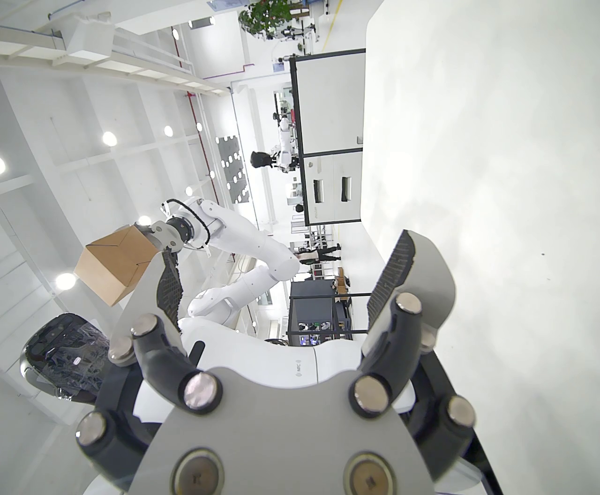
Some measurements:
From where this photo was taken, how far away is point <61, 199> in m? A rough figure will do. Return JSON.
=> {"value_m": 2.9}
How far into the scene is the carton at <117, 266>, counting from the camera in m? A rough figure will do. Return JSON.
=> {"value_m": 0.3}
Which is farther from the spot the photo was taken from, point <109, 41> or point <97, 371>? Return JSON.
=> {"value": "point <109, 41>"}
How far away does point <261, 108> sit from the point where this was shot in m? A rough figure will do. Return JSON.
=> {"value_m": 6.3}
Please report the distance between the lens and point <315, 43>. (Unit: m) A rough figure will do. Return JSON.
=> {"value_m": 4.4}
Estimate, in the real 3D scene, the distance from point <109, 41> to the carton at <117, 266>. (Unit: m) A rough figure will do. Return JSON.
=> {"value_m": 4.2}
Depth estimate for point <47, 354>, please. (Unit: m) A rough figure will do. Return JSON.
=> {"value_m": 0.4}
